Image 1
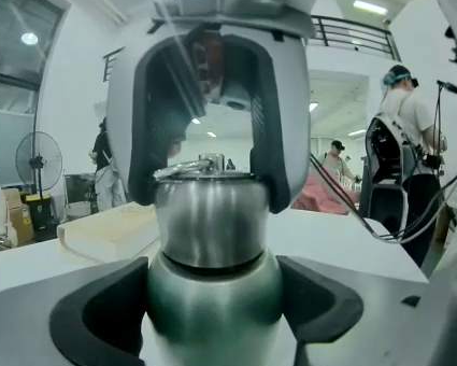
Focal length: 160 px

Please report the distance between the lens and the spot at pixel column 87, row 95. 2.482 meters.
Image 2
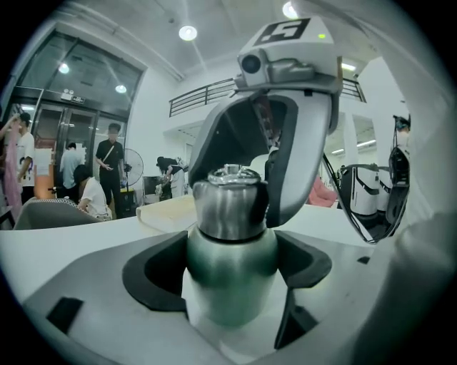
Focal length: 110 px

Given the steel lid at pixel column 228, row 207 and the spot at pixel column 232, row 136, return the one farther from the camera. The spot at pixel column 232, row 136.
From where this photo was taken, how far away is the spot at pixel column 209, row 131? 0.080 meters.
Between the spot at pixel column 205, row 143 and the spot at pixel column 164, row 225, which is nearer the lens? The spot at pixel column 205, row 143.
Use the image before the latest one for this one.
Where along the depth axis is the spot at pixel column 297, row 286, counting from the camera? 0.068 meters.
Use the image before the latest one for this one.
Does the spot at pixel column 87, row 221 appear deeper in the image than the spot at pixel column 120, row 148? Yep.
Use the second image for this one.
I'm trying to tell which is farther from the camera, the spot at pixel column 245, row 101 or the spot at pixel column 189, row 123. The spot at pixel column 189, row 123.
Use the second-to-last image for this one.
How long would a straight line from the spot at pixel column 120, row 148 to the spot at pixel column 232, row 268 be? 0.068 meters.
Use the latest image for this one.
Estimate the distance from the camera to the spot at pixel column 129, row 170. 2.140 meters.
